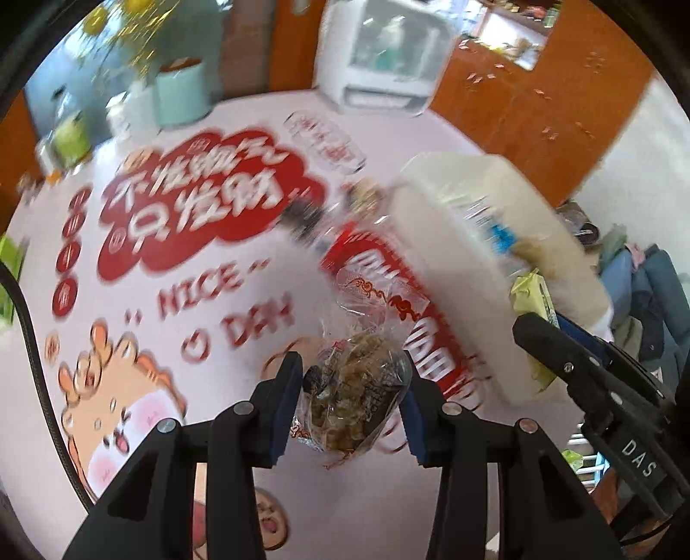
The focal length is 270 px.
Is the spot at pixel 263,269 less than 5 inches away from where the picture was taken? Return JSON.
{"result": false}

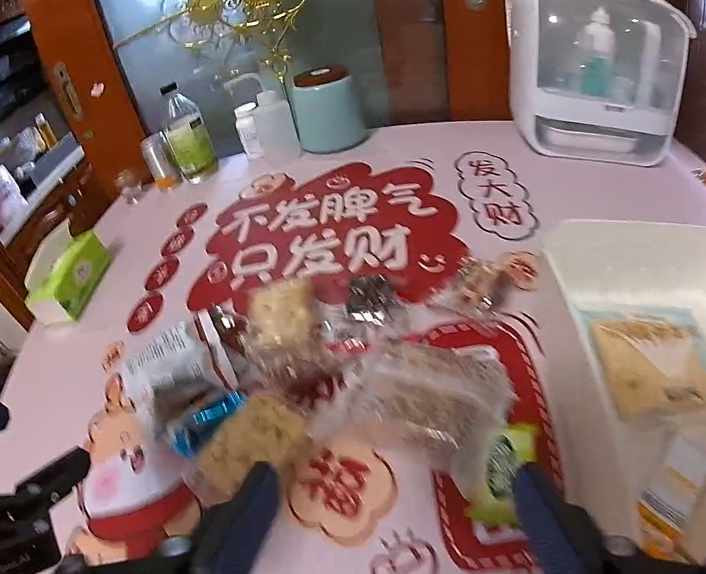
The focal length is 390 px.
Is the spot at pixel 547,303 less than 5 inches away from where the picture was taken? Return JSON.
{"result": false}

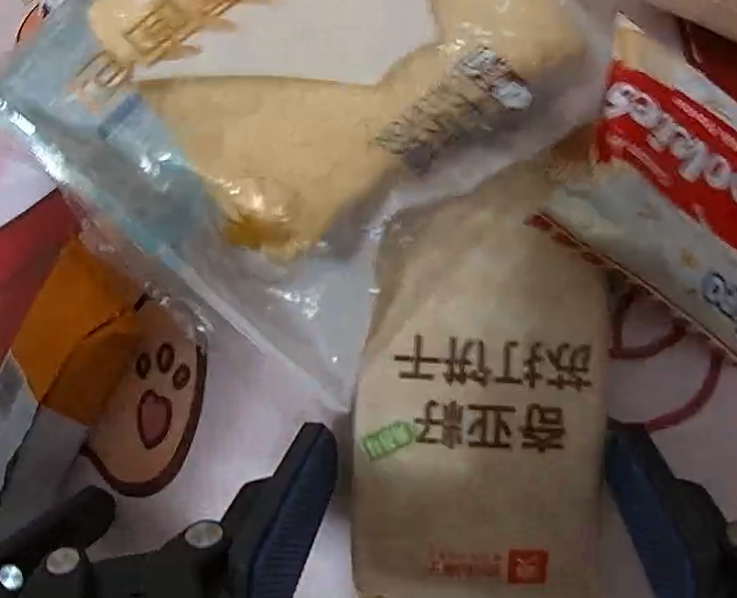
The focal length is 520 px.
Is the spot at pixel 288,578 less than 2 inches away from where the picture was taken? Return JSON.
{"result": false}

